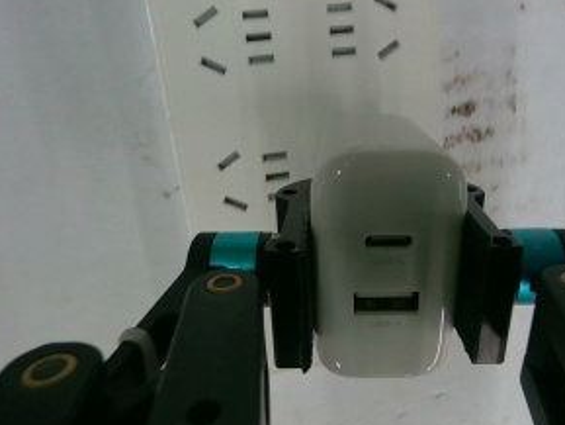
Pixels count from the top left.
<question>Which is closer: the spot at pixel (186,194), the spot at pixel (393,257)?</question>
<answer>the spot at pixel (393,257)</answer>
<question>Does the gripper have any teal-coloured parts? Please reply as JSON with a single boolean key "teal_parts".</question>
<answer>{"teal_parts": true}</answer>
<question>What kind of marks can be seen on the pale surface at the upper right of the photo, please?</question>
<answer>Brown speckled stains</answer>
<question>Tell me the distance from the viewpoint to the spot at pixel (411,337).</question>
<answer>roughly 9.2 cm</answer>
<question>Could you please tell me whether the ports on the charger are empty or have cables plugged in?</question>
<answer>Empty</answer>
